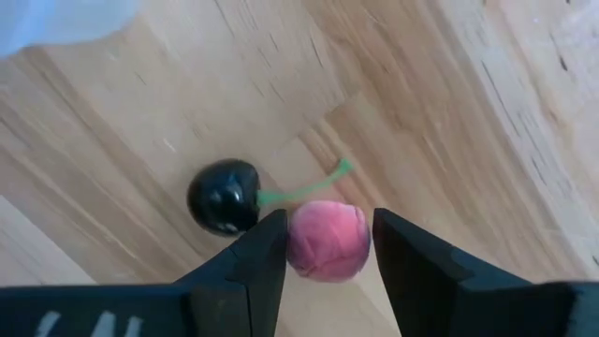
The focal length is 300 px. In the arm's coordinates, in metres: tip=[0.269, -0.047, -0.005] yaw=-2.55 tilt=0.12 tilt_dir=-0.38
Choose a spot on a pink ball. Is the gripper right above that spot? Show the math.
Pink ball: at (329, 230)
Spot straight below the gripper: (331, 221)
Offset right in the picture ~ -0.001 m
Offset up in the picture ~ 0.002 m
Picture right, in the arm's axes = (cos(yaw), sin(yaw)) = (cos(-2.55), sin(-2.55)) = (-0.830, -0.558)
Picture up, in the arm's axes = (-sin(yaw), cos(yaw)) = (0.558, -0.830)
Move = offset right * picture right + offset up * picture up = -0.001 * (-0.830, -0.558) + 0.002 * (0.558, -0.830) = (0.002, -0.001) m
Target = tip + move = (0.269, -0.047) + (0.002, -0.001) = (0.271, -0.048) m
Length of the move = sqrt(0.002**2 + (-0.001)**2) = 0.002 m
Lined up (within 0.02 m)? 0.002 < 0.02, so yes
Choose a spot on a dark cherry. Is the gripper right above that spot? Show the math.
Dark cherry: at (226, 185)
Spot straight below the gripper: (331, 221)
Offset right in the picture ~ -0.035 m
Offset up in the picture ~ 0.016 m
Picture right, in the arm's axes = (cos(yaw), sin(yaw)) = (cos(-2.55), sin(-2.55)) = (-0.830, -0.558)
Picture up, in the arm's axes = (-sin(yaw), cos(yaw)) = (0.558, -0.830)
Move = offset right * picture right + offset up * picture up = -0.035 * (-0.830, -0.558) + 0.016 * (0.558, -0.830) = (0.038, 0.006) m
Target = tip + move = (0.269, -0.047) + (0.038, 0.006) = (0.307, -0.041) m
Length of the move = sqrt(0.038**2 + 0.006**2) = 0.038 m
Lined up (within 0.02 m)? 0.038 >= 0.02, so no
